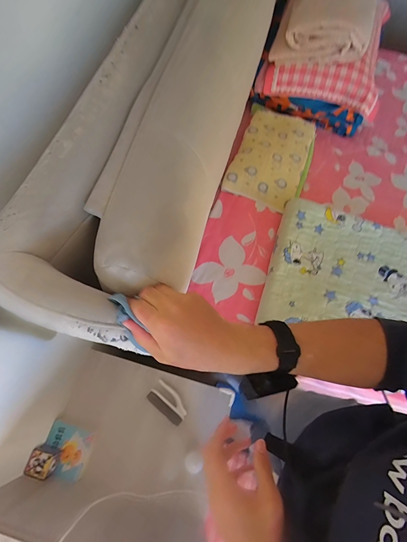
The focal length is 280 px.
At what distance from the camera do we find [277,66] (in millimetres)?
1057

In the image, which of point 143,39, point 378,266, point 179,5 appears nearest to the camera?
point 143,39

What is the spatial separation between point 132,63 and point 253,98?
0.83 meters

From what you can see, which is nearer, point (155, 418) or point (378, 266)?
point (155, 418)

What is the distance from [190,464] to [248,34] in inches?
48.14

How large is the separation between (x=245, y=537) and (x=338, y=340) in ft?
0.78

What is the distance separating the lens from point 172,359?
322 mm

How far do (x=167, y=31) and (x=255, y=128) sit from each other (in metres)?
0.64

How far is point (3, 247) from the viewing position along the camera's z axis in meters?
0.33

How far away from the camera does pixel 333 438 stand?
1.381 ft

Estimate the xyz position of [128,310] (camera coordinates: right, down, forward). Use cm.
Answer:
(-9.2, 4.8, 33.5)

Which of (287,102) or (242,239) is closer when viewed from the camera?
(242,239)

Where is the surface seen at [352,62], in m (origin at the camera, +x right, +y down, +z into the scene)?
(0.512, -0.717, 0.944)

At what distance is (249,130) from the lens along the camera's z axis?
3.641 ft

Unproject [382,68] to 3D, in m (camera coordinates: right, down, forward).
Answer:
(0.747, -0.843, 1.148)

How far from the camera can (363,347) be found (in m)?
0.32

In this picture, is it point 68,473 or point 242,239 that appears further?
point 242,239

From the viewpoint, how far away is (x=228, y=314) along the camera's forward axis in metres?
0.88

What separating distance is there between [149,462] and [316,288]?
70.9 cm

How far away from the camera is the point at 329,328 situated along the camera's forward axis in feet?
1.11

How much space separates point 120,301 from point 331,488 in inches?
14.59

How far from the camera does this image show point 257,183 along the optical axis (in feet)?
3.36

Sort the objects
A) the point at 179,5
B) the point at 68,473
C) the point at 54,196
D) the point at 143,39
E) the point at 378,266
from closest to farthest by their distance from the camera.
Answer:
the point at 54,196, the point at 143,39, the point at 179,5, the point at 68,473, the point at 378,266
